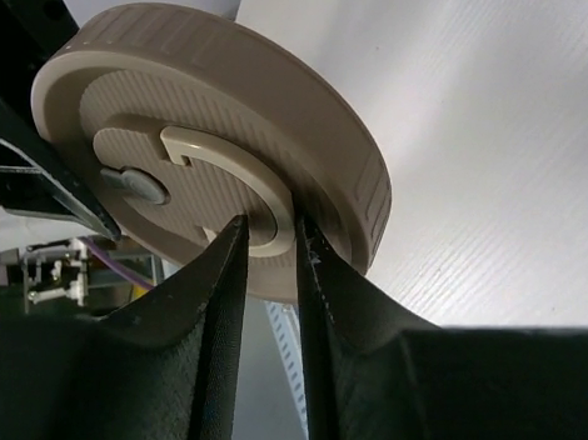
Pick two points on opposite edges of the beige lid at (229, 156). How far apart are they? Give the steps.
Actual size ≈ 9.6 cm
Endpoints: (57, 53), (377, 245)
Size in pixels = √((377 - 57)² + (245 - 53)²) = 373 px
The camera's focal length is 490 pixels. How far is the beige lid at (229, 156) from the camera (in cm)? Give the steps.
Depth = focal length × actual size / size in pixels = 490 × 9.6 / 373 = 12.6 cm
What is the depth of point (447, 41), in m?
0.31
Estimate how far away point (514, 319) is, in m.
0.26
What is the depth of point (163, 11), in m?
0.12
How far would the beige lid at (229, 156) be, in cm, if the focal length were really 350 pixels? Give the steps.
Depth = focal length × actual size / size in pixels = 350 × 9.6 / 373 = 9.0 cm
